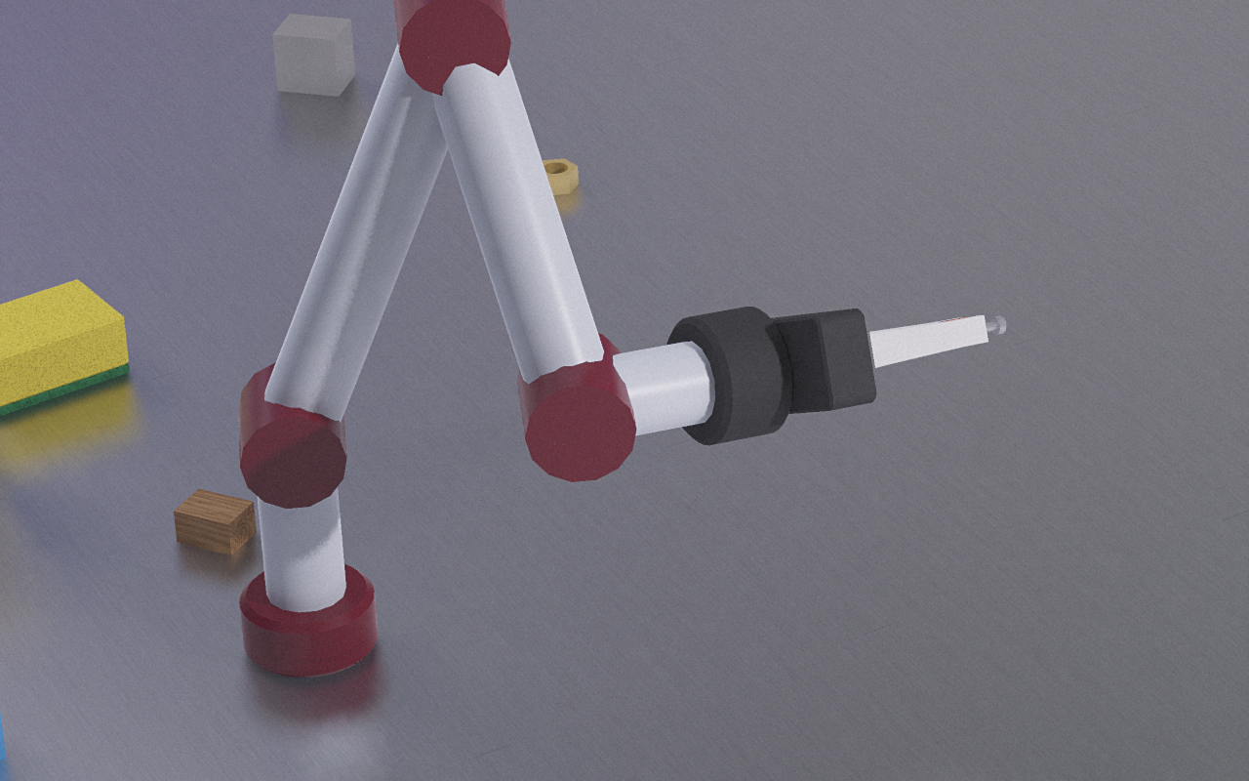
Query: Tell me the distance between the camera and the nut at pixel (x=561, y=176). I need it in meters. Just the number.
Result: 2.84
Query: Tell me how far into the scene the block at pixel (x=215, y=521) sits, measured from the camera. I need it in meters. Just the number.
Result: 2.46
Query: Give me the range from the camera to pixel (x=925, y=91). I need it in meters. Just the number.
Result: 2.96
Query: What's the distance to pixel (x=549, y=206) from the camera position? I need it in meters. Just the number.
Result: 2.20
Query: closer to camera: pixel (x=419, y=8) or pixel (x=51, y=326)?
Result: pixel (x=419, y=8)
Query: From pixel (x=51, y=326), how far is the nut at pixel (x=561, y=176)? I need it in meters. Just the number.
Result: 0.38
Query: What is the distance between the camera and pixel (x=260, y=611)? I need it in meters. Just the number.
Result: 2.35
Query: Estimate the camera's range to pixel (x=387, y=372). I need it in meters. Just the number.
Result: 2.65
